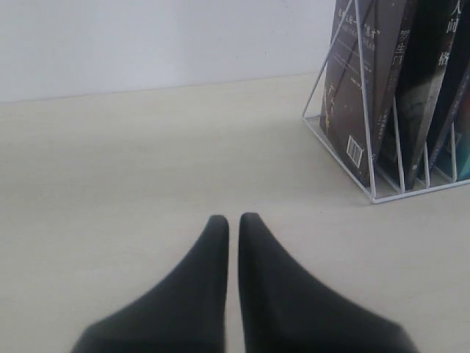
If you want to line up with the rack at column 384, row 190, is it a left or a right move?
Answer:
Right.
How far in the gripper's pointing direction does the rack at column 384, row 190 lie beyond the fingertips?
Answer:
About 270 millimetres.
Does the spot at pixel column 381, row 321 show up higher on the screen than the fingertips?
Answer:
No.
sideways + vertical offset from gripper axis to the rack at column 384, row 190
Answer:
168 millimetres to the right, 104 millimetres down.
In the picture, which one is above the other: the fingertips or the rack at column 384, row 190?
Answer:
The rack at column 384, row 190.
